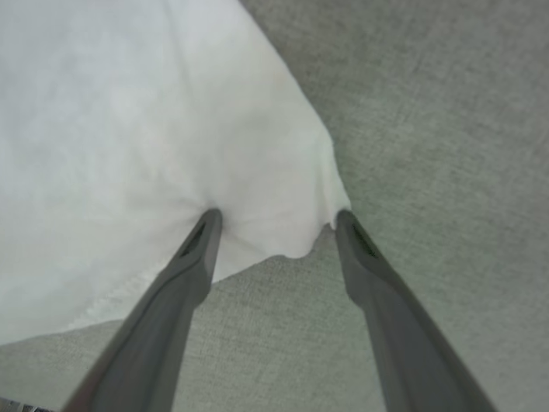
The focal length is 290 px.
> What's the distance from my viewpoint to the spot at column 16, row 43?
I'd say 3.1 in.
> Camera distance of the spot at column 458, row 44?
Somewhere near 3.0 in.
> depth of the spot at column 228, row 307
4.8 in, roughly.
